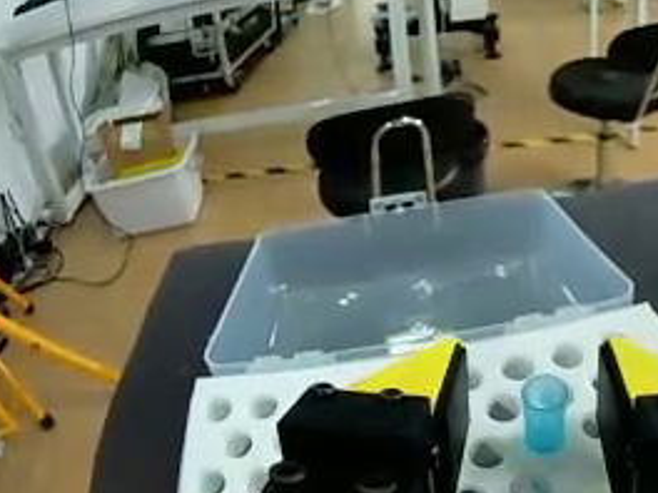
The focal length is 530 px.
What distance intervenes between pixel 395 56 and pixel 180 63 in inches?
65.94

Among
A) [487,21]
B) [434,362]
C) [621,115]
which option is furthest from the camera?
[487,21]

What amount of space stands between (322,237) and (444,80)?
2465 mm

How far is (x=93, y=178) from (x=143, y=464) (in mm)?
1843

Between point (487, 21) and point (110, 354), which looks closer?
point (110, 354)

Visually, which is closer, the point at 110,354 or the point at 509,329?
the point at 509,329

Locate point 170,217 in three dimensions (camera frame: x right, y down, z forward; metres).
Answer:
(-0.568, -0.077, 1.824)

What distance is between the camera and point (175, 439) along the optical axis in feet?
0.685

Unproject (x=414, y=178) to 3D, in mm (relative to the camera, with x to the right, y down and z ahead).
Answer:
(161, -128, 977)

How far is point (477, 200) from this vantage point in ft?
0.747

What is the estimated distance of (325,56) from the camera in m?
3.186

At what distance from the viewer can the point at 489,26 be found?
2637 mm

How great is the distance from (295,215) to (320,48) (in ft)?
6.454

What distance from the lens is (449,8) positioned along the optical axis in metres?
2.705

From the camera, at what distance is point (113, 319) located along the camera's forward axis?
1528 millimetres

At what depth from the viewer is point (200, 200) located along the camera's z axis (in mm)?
1948

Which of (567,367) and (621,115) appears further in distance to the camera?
(621,115)

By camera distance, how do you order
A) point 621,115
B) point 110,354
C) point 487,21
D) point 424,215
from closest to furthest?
point 424,215 < point 621,115 < point 110,354 < point 487,21

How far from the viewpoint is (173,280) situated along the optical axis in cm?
30.0

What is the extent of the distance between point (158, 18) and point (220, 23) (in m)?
1.201

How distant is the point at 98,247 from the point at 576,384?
6.494 ft

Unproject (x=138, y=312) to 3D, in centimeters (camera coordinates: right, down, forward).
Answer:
(-58.7, 21.2, 152.5)

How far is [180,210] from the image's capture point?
1.810 m
